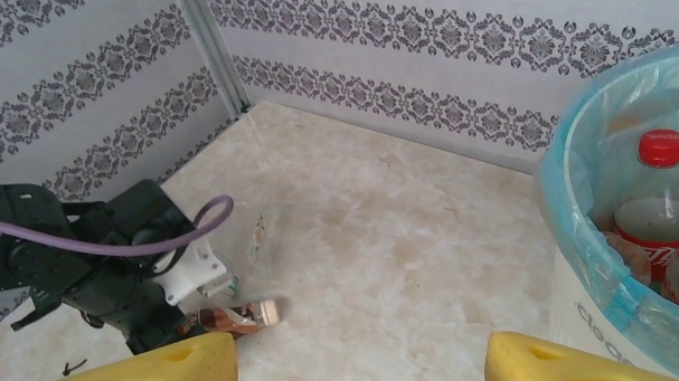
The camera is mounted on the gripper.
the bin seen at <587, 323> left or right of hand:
right
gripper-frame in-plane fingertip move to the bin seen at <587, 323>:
right: 0.140m and down: 0.117m
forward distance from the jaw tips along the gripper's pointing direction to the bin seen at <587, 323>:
0.134m
